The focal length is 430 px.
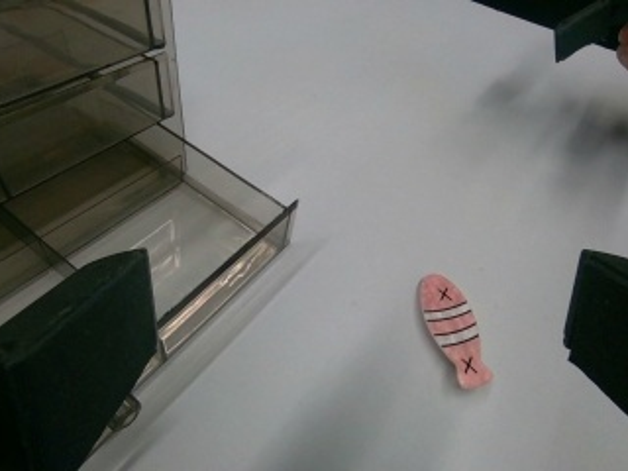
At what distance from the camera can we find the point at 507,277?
0.216 meters

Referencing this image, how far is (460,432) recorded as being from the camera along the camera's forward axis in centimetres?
16.1

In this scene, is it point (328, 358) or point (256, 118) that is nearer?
point (328, 358)

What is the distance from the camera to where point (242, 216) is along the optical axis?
8.25 inches

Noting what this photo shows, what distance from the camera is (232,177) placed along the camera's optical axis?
192mm

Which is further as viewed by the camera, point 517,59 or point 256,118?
point 517,59

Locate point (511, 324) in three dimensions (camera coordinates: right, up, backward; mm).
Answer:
(93, -42, -198)

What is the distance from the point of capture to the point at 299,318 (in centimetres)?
18.4

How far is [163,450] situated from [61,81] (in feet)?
0.432

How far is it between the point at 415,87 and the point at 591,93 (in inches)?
6.93

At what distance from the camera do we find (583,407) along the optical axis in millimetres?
175

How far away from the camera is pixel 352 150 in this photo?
269mm

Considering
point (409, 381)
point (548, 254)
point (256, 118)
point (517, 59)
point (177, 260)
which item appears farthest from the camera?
point (517, 59)

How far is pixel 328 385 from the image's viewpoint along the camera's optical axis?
6.54 inches

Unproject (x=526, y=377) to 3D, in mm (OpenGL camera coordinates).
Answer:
(92, -61, -181)

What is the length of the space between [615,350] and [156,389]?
14.2 centimetres

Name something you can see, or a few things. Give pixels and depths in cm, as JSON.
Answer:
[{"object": "fish", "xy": [452, 328], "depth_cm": 18.3}]
